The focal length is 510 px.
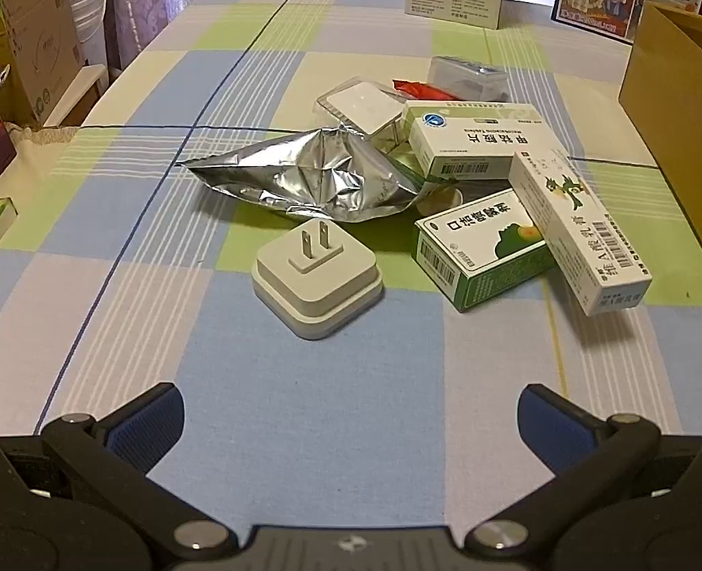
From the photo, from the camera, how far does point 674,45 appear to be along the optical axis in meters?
0.368

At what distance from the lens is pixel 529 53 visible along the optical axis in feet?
1.826

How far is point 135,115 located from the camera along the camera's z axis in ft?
1.451

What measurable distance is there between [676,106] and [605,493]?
45.0cm

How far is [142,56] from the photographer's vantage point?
1.730ft

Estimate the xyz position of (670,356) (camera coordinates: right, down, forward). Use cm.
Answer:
(20.3, 4.7, 27.9)

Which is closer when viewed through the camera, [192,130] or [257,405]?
[257,405]

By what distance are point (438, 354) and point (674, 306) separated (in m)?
0.180

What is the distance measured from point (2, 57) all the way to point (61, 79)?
0.894 feet

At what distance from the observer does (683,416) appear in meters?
0.251

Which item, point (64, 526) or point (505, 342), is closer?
point (64, 526)

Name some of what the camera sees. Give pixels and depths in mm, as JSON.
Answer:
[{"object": "white plug adapter", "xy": [317, 283], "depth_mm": 279}, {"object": "crumpled foil pouch", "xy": [307, 173], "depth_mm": 324}, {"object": "checked worktop", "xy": [333, 376], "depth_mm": 273}]

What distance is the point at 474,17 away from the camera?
23.28 inches

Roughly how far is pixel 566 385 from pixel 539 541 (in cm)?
23.2

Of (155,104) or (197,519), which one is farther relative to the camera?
(155,104)

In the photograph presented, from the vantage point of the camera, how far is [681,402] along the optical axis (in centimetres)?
25.7

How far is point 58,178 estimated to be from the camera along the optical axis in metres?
0.382

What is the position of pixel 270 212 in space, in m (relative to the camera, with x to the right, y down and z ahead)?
(-0.057, -0.051, 0.357)
